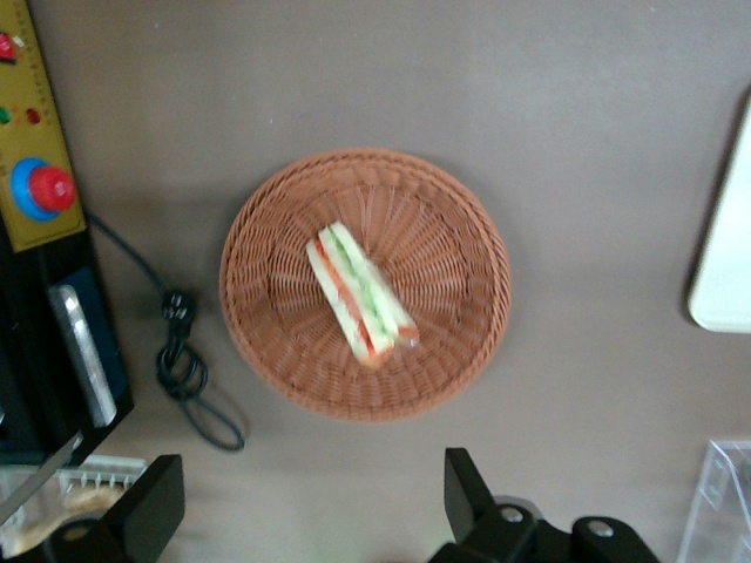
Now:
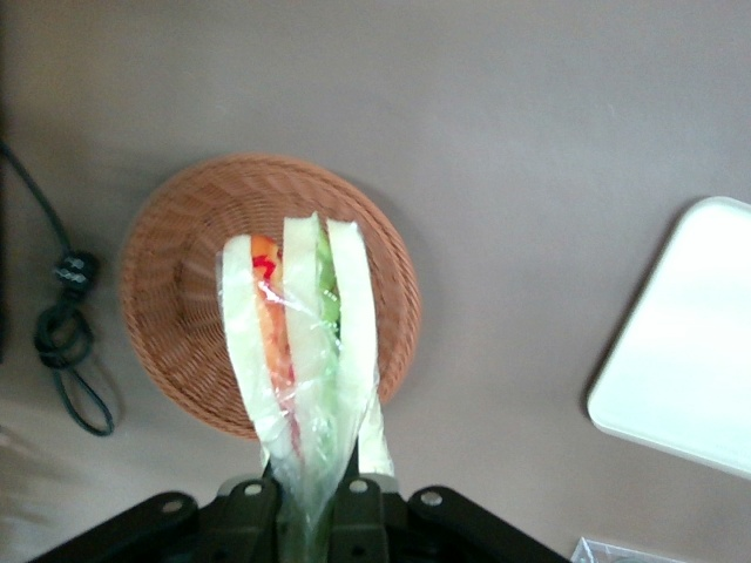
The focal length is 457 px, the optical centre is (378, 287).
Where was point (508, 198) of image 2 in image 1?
[565, 129]
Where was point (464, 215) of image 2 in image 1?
[525, 157]
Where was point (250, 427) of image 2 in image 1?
[370, 407]
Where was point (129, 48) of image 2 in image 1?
[175, 90]
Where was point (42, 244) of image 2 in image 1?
[142, 292]
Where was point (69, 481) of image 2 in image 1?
[217, 498]
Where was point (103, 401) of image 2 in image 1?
[229, 420]
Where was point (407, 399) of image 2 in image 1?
[509, 348]
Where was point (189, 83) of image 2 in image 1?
[236, 106]
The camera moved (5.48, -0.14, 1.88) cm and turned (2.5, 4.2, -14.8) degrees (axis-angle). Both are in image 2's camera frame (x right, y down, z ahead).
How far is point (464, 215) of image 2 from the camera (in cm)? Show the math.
In image 1: (525, 157)
Lens distortion: small
Corrected for the turn = (525, 157) rotated by (-2.5, -4.2, 14.8) degrees = (513, 217)
Shift in x = 513 - 464 = 49 px
Pixels from centre = 513 - 378 = 135 px
Depth = (focal length * move right - pixels from centre * move ahead) / shift = (457 * 5.48 - 135 * 1.88) / 49 = (2504.36 - 253.8) / 49 = 2250.56 / 49 = 45.9 cm
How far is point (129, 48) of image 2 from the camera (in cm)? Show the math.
In image 1: (175, 90)
Lens distortion: small
Corrected for the turn = (175, 90) rotated by (-2.5, -4.2, 14.8) degrees = (195, 58)
Shift in x = 195 - 129 = 66 px
Pixels from centre = 195 - 378 = -183 px
Depth = (focal length * move right - pixels from centre * move ahead) / shift = (457 * 5.48 - (-183) * 1.88) / 66 = (2504.36 - (-344.04)) / 66 = 2848.4 / 66 = 43.2 cm
